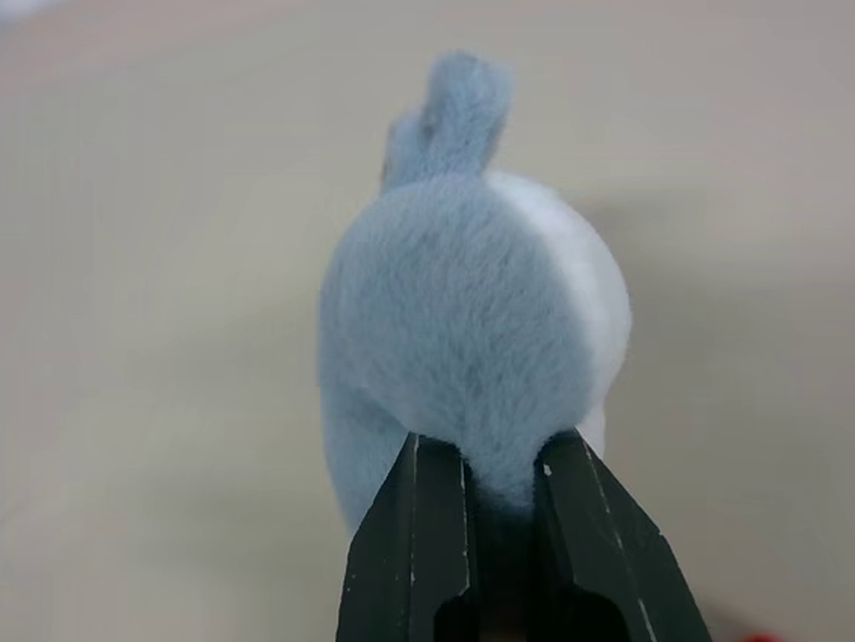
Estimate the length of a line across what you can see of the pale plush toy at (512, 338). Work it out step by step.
Actual size ~ 4.3 cm
Opposite edges: (334, 256), (611, 384)
Apparent size = sqrt((611 - 334)**2 + (384 - 256)**2) = 305 px
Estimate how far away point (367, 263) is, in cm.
8.2
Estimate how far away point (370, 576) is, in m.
0.063
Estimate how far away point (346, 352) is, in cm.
8.8
